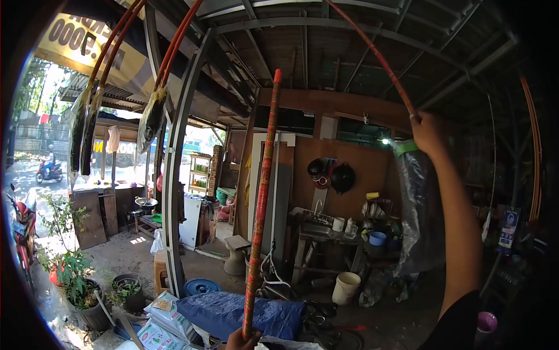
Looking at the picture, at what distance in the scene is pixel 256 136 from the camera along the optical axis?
259.6 centimetres

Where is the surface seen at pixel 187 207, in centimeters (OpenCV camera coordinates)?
(-162.9, 52.8, 282.6)

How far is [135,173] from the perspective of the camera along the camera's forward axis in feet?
10.047

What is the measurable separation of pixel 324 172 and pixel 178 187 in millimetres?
1881

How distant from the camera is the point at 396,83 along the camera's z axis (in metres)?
0.350

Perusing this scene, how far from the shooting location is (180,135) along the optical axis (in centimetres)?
105.9

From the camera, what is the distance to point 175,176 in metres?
1.095

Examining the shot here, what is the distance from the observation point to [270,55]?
1710 mm

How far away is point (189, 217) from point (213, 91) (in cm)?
219.2

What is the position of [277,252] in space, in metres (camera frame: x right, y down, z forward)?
(-0.050, 1.028, 2.299)

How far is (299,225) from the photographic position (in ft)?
8.056

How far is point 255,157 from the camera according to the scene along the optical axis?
256.0cm

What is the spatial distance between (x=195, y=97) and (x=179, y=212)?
3.440 ft

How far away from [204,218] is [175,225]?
6.255 feet

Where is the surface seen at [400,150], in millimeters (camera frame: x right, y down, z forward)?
(243, -54, 302)

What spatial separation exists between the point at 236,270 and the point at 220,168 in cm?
392.3

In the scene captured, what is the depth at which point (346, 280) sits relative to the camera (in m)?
1.769

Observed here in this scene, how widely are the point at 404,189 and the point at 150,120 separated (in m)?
0.668
